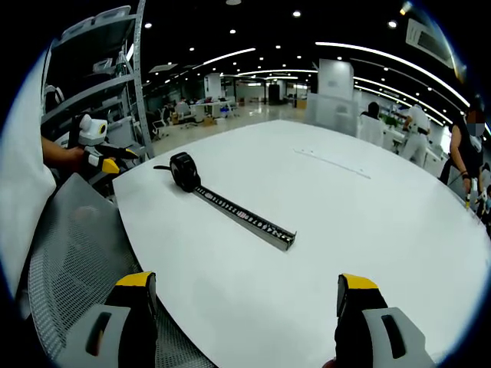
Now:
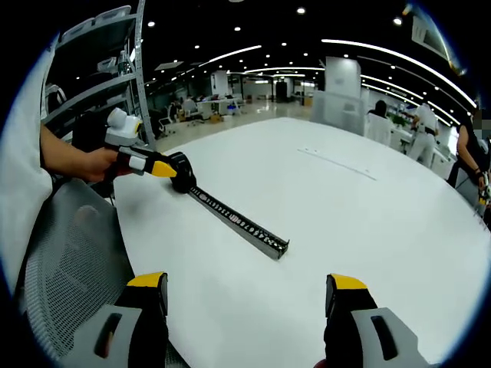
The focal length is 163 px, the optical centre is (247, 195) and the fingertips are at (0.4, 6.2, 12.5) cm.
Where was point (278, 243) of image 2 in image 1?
[286, 235]
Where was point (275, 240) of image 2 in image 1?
[283, 233]
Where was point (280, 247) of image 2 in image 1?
[288, 239]
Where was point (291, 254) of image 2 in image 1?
[297, 245]
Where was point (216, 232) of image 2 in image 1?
[223, 228]
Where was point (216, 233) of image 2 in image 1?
[223, 229]
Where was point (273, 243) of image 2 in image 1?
[281, 235]
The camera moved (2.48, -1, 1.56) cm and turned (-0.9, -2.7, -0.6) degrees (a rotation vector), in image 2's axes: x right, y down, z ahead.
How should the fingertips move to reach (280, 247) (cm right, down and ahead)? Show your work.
In image 1: (288, 239)
Lens distortion: small
Corrected for the turn = (288, 239) rotated by (0.9, 2.7, 0.6) degrees = (296, 237)
Disparity in x = 296 - 280 = 16 px
Pixels from centre = 296 - 247 = 49 px
Depth = (focal length * move right - pixels from centre * move ahead) / disparity = (163 * 2.48 - 49 * 1.56) / 16 = (404.24 - 76.44) / 16 = 327.8 / 16 = 20.5 cm
Right of the camera ~ 4.4 cm
Down from the camera ~ 6.9 cm
Offset = (right, down, depth) - fingertips = (4.4, 6.9, 20.5) - (0.4, 6.2, 12.5) = (4.0, 0.7, 8.0) cm
Would the fingertips close on that exact spot? no
